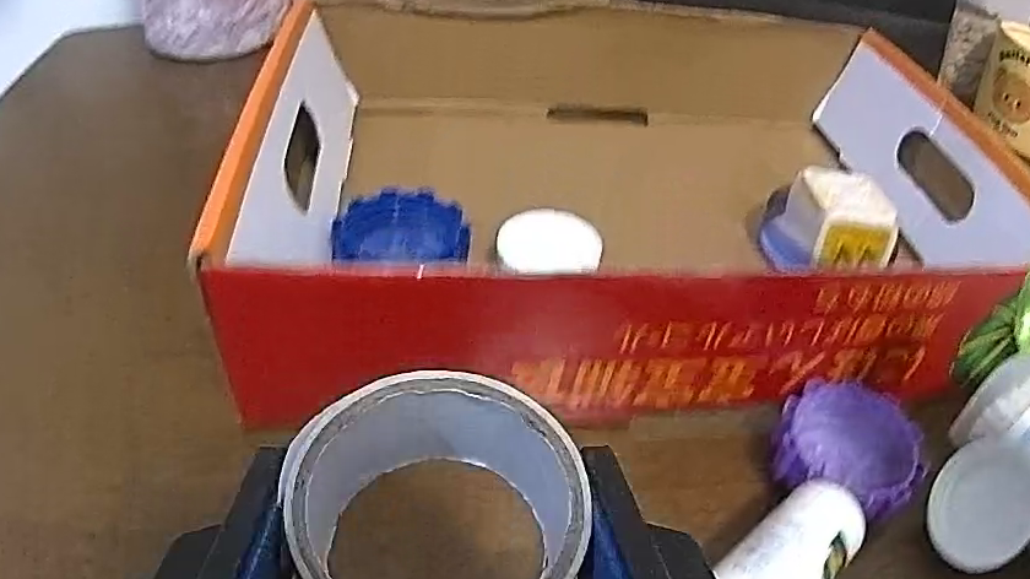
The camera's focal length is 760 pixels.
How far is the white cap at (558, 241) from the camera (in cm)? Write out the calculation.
Actual size ≈ 4.3 cm
Edges: (495, 241), (601, 241)
Apparent size = 601 - 495 = 106 px
Depth = focal length · actual size / apparent size = 760 · 4.3 / 106 = 30.8 cm
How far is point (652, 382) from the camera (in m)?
0.229
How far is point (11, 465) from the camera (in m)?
0.225
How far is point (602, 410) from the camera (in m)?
0.238
